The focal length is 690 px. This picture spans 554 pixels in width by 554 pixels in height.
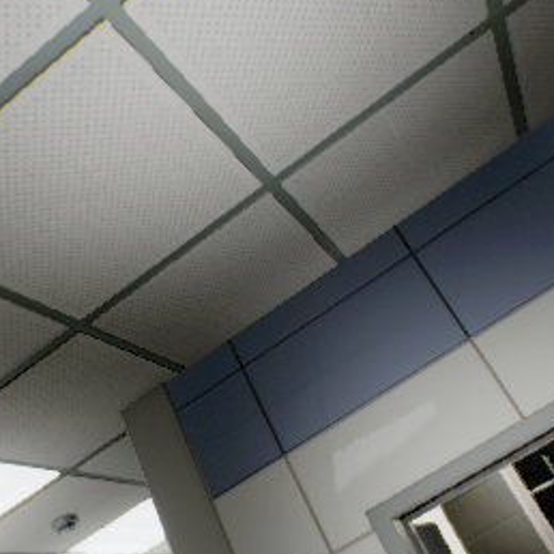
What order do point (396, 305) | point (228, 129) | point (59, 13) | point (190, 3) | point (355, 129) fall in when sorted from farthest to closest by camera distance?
point (396, 305), point (355, 129), point (228, 129), point (190, 3), point (59, 13)

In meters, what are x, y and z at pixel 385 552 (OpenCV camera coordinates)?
(0.46, 1.18, 2.79)

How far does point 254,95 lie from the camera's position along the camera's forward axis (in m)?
2.34

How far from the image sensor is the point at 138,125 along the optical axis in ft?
7.33

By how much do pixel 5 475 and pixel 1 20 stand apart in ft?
8.55

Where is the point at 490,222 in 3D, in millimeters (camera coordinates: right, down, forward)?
(968, -231, 3131)

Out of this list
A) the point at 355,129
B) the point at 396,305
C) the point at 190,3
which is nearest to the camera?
the point at 190,3

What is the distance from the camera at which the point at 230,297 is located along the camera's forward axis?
322cm

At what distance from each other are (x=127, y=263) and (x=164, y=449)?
116 centimetres

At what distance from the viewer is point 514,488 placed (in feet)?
27.2

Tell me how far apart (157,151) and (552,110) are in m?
1.85

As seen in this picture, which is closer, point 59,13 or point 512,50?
point 59,13

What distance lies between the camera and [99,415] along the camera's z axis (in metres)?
3.55

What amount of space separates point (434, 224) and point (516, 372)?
2.65ft

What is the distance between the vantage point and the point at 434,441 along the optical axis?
288 centimetres

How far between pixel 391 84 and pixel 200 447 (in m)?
1.91

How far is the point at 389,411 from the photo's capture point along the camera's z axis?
3.01 meters

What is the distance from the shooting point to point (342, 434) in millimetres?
3064

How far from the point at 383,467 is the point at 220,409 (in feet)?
2.93

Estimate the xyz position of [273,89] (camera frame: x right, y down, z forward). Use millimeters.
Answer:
(-9, -608, 2359)

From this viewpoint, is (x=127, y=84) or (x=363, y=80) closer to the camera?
(x=127, y=84)

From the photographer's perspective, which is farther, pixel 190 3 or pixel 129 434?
pixel 129 434

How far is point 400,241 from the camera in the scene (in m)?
3.29
